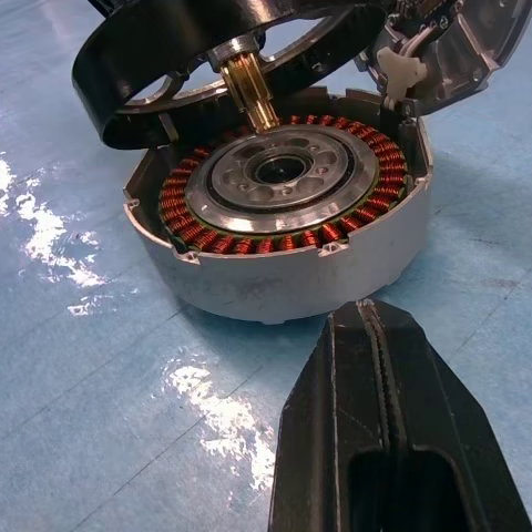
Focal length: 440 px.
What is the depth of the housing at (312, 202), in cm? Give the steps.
Physical span ≈ 8.5 cm
Endpoints: (154, 262), (430, 158)
Span in pixels = sqrt((430 - 154)^2 + (262 - 158)^2) = 295 px
Distance from the camera = focal length * physical span / span in pixels = 440 * 8.5 / 295 = 12.7 cm
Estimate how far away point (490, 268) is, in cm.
14.0
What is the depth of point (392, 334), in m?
0.078
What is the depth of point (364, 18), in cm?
14.9
